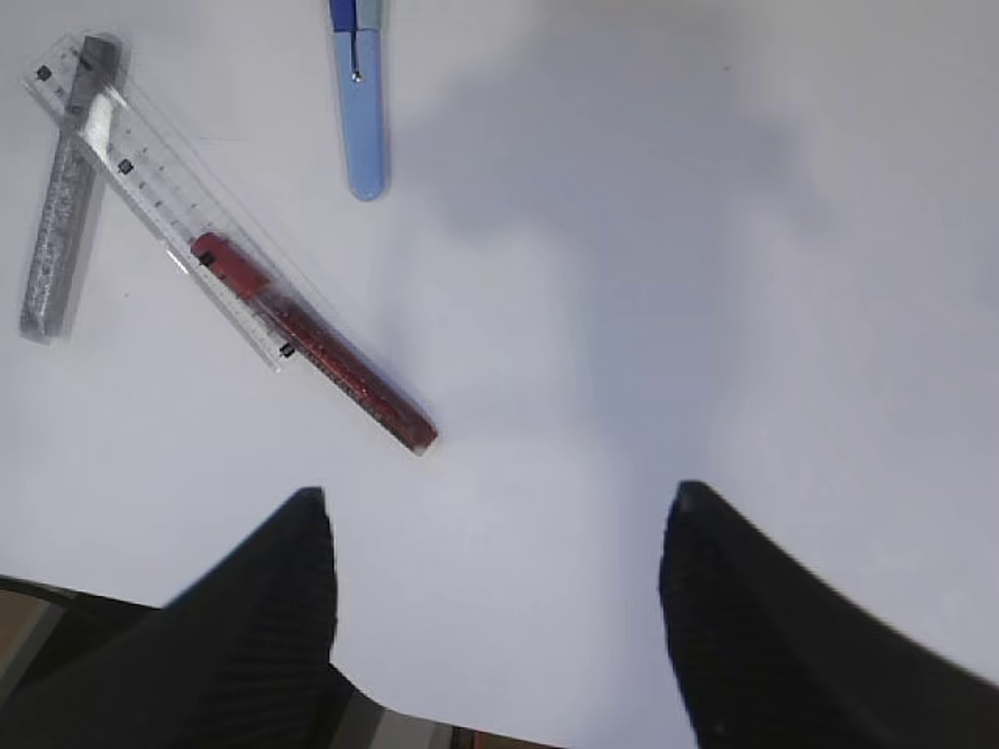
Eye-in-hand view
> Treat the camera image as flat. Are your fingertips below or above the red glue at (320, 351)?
Below.
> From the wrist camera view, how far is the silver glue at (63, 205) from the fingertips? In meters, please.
Approx. 0.286 m.
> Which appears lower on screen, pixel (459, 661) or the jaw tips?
Pixel (459, 661).
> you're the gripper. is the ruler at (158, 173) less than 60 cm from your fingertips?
Yes.
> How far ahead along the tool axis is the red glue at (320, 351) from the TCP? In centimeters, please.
Approx. 19.6 cm.
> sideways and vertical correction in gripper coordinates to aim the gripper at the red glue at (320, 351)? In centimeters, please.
Left 7.0 cm, down 6.3 cm.
